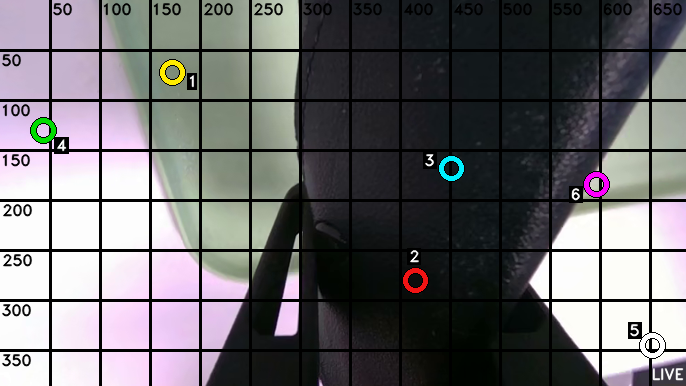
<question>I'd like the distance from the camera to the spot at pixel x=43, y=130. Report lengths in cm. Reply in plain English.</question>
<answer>The image puts the spot at pixel x=43, y=130 at a depth of 22.1 centimetres.</answer>
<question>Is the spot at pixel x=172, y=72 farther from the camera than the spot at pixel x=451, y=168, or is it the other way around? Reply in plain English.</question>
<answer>Between the spot at pixel x=451, y=168 and the spot at pixel x=172, y=72, the one that lies farther from the camera is the spot at pixel x=172, y=72.</answer>
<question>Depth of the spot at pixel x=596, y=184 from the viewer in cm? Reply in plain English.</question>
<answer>The estimated depth of the spot at pixel x=596, y=184 from the camera is 26.3 centimetres.</answer>
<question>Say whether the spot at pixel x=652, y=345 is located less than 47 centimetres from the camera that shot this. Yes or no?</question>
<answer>yes</answer>
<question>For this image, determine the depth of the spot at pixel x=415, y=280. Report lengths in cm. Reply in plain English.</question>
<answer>The range from the camera to the spot at pixel x=415, y=280 is 8.2 centimetres.</answer>
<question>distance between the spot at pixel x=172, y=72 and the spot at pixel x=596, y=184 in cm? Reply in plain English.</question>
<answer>Going straight from the spot at pixel x=172, y=72 to the spot at pixel x=596, y=184 covers 24.0 centimetres.</answer>
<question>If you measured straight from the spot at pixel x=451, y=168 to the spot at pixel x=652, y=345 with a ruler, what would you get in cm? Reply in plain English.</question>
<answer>A straight line from the spot at pixel x=451, y=168 to the spot at pixel x=652, y=345 would be 33.4 centimetres long.</answer>
